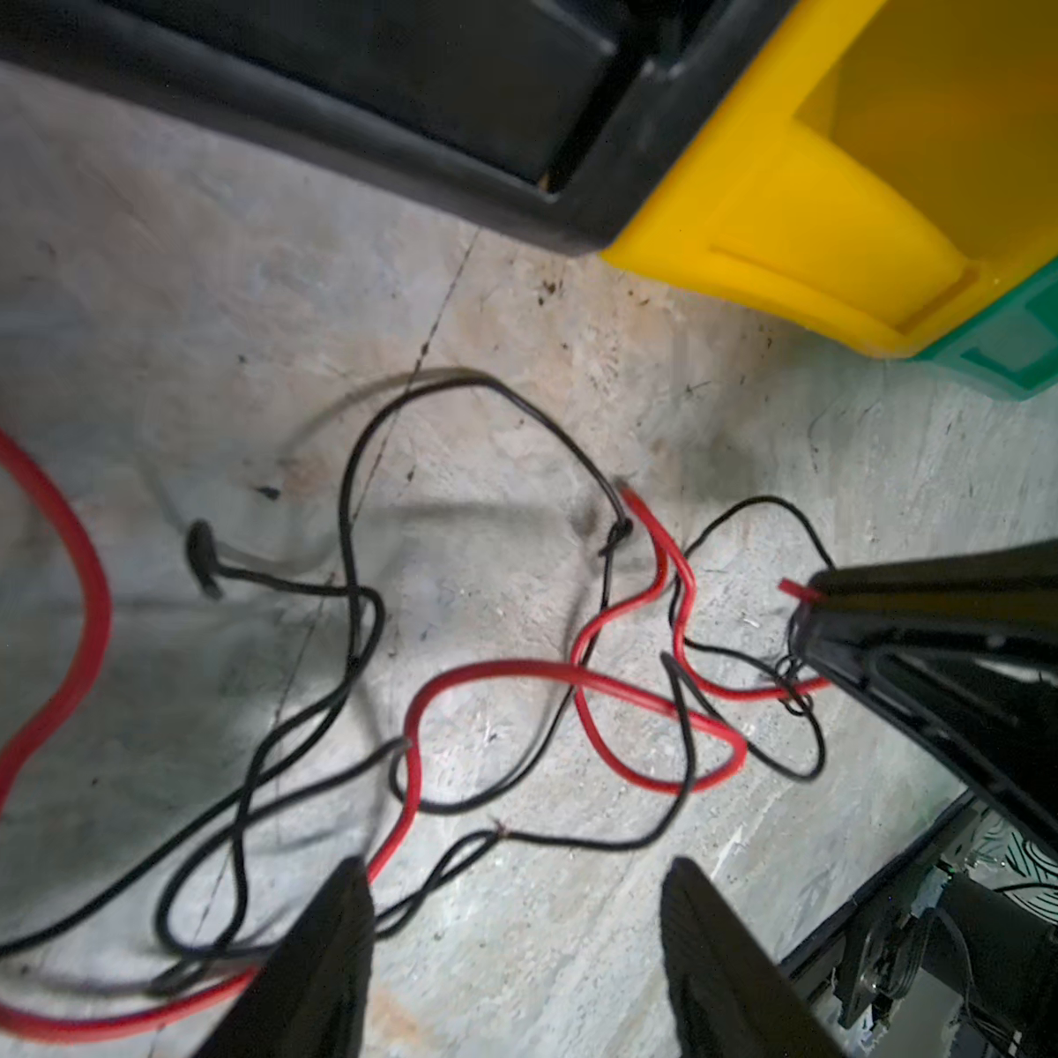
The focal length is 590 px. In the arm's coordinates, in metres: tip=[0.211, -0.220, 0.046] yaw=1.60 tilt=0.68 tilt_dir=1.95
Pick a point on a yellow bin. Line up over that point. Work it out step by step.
Yellow bin: pixel (925, 141)
Going straight down, the gripper lands at: (393, 762)
Offset right in the image ~ 0.140 m
Offset up in the image ~ 0.128 m
Image right, in the arm's axes = (cos(yaw), sin(yaw)) = (cos(1.60), sin(1.60)) = (-0.029, 1.000)
Image up, in the arm's axes = (-sin(yaw), cos(yaw)) = (-1.000, -0.029)
Move = offset right * image right + offset up * image up = 0.140 * (-0.029, 1.000) + 0.128 * (-1.000, -0.029) = (-0.132, 0.136) m
Target = tip + move = (0.211, -0.220) + (-0.132, 0.136) = (0.079, -0.084) m
Length of the move = sqrt((-0.132)**2 + 0.136**2) = 0.190 m
Lined up before moving (within 0.02 m)? 0.190 >= 0.02, so no
